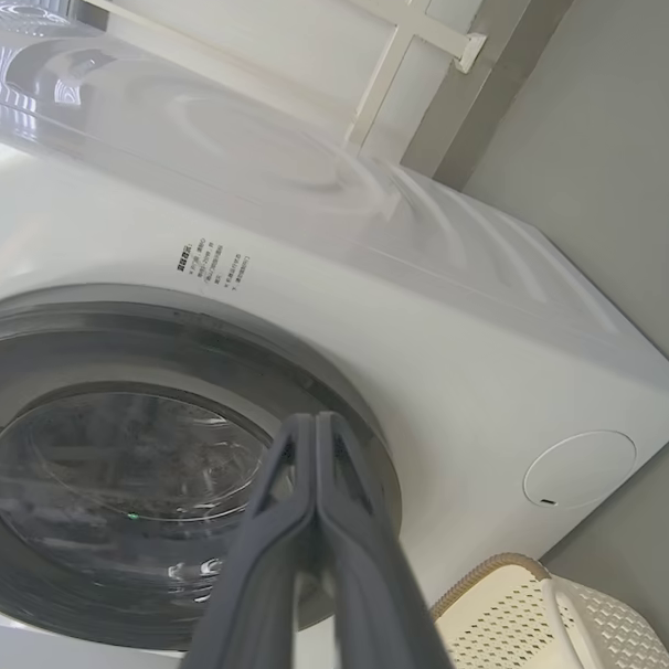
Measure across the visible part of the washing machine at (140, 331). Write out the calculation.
True size ≈ 60.4 cm
Opposite edges: (23, 626), (235, 93)
Apparent size = √((235 − 23)² + (626 − 93)²) = 574 px
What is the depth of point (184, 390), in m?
0.390
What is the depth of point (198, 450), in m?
0.500
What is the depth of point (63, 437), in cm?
46.3
